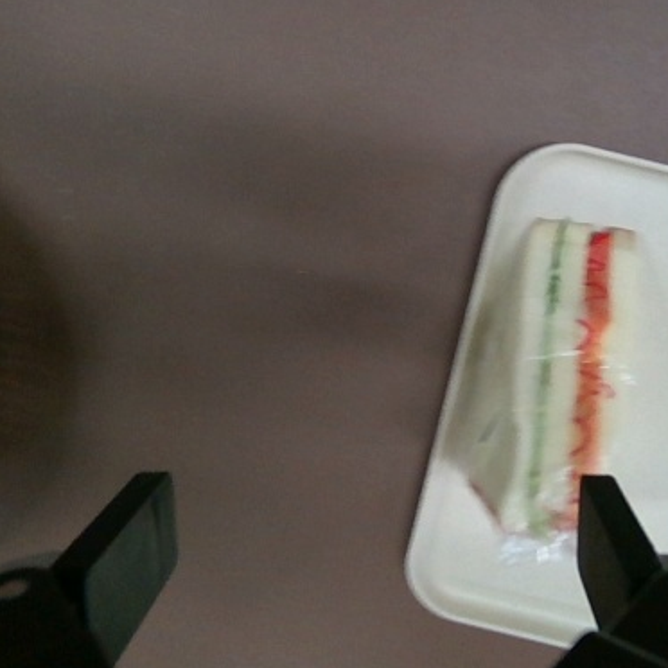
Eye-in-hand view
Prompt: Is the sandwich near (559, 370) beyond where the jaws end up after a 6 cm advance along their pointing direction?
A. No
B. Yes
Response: B. Yes

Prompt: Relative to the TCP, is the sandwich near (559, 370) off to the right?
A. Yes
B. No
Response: A. Yes

